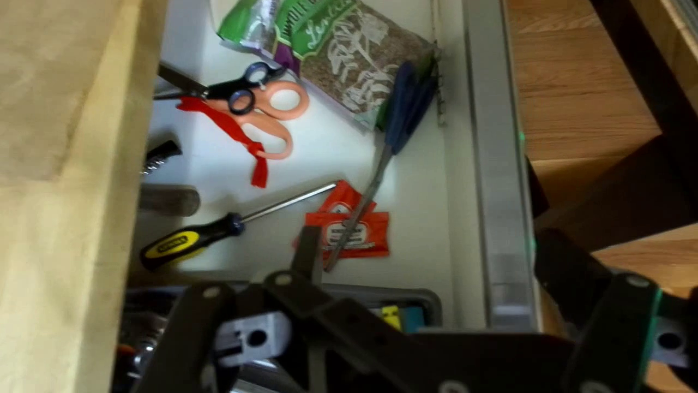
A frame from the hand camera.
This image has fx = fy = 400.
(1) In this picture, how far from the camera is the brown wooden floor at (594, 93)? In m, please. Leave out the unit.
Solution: 1.157
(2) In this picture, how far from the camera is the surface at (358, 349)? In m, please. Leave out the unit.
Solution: 0.082
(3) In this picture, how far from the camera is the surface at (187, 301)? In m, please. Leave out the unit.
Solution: 0.104
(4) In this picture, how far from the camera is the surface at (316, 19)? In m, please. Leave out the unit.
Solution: 0.408
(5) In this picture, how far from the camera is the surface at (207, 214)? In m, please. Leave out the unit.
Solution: 0.393
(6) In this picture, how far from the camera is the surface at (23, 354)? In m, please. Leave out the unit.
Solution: 0.177
